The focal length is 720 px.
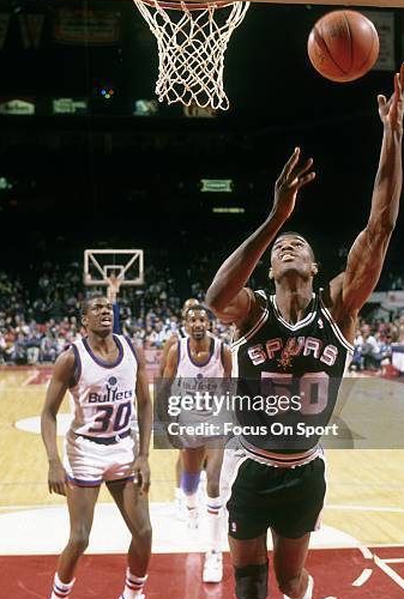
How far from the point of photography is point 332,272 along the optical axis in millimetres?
21295

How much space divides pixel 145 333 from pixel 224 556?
1394 cm

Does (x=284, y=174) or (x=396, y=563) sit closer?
(x=284, y=174)

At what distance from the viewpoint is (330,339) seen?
10.7 feet

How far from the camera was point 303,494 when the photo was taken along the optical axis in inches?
129

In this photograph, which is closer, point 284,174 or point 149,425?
point 284,174

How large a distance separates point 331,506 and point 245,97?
18.7 meters

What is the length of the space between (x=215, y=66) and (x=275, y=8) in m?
17.2

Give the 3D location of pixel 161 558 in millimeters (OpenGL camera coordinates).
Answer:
(-280, -1786, -5007)

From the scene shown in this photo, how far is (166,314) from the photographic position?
817 inches

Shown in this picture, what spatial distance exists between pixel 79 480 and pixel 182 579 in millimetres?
1317

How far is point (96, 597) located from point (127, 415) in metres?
1.28

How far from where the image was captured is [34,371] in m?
16.7

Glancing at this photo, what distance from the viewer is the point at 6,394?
13138mm

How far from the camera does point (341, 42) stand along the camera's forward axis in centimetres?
371

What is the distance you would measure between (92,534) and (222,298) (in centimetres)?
335

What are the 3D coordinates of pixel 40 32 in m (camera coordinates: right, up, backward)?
(-5.18, 8.54, -23.12)

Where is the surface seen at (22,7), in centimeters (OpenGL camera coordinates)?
(-543, 882, -2181)

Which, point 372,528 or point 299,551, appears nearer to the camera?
point 299,551

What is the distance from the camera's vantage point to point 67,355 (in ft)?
12.7

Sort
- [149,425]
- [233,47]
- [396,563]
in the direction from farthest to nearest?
[233,47] → [396,563] → [149,425]

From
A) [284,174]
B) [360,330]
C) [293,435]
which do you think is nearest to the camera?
[284,174]

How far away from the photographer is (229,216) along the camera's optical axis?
25.4 meters
